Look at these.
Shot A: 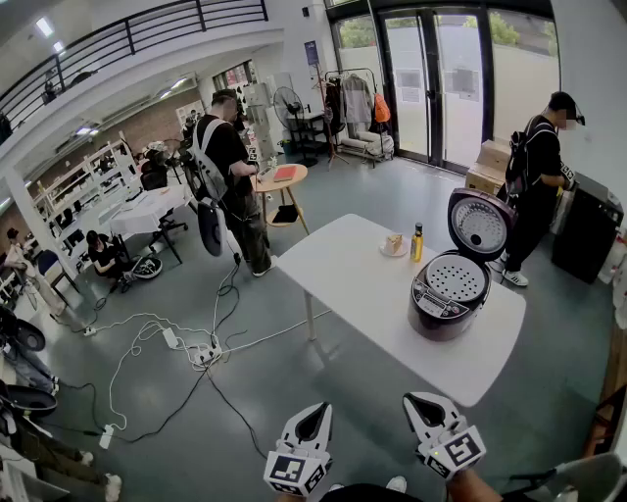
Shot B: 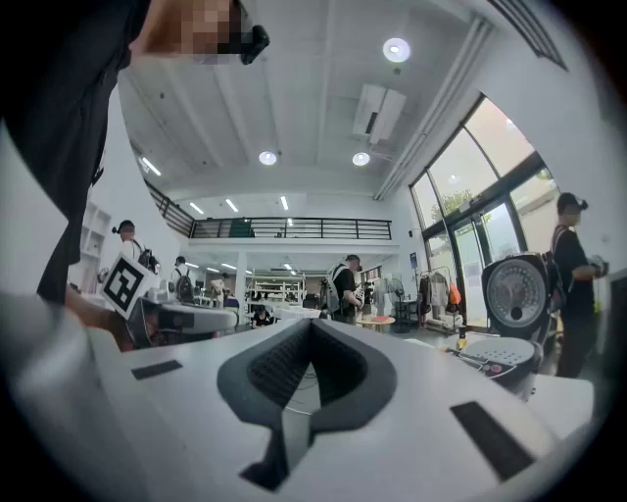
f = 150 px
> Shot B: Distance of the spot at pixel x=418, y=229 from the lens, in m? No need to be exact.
roughly 3.9 m
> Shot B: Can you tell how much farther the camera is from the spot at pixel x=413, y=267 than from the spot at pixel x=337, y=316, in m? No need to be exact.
roughly 2.3 m
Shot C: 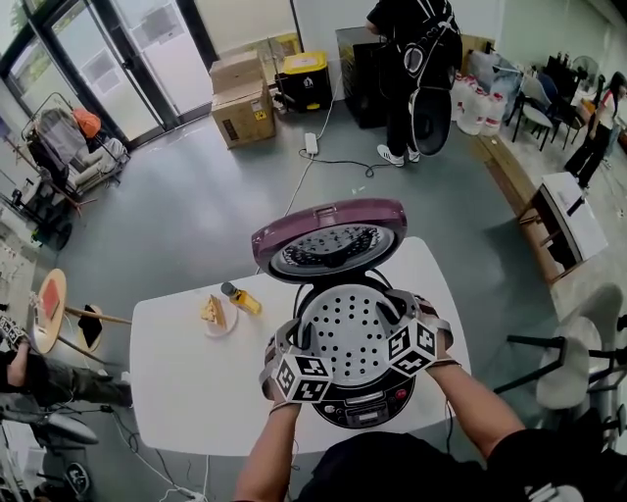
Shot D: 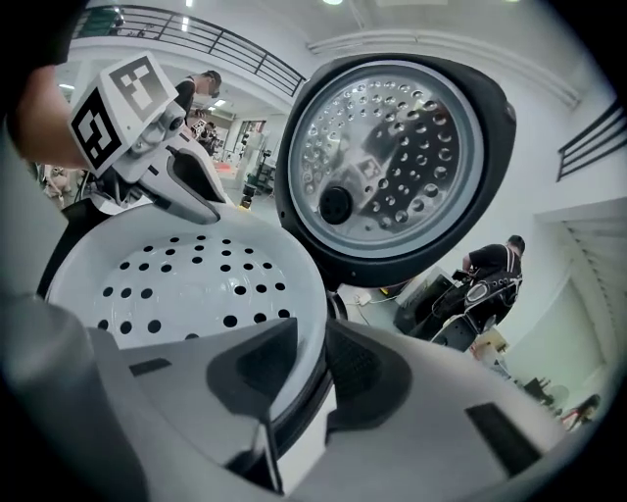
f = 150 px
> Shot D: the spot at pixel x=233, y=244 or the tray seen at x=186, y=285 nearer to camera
the tray seen at x=186, y=285
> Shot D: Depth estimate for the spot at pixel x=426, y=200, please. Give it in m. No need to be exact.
roughly 0.1 m
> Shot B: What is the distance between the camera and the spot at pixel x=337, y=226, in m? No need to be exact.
roughly 5.2 m
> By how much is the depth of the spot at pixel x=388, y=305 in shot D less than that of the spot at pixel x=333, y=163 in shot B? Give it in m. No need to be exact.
3.2 m
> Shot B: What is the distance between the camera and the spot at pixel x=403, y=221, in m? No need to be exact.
roughly 4.4 m
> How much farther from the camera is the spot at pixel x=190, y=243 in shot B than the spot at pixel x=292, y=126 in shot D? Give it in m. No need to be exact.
4.1 m
